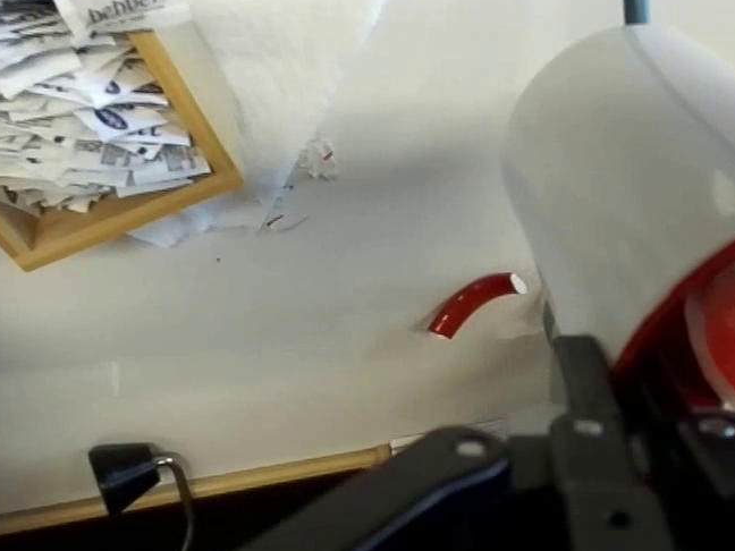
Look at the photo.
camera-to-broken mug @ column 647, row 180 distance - 160 mm
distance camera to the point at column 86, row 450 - 478 mm
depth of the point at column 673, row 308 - 143 mm
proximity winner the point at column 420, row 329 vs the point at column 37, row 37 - The point at column 37, row 37
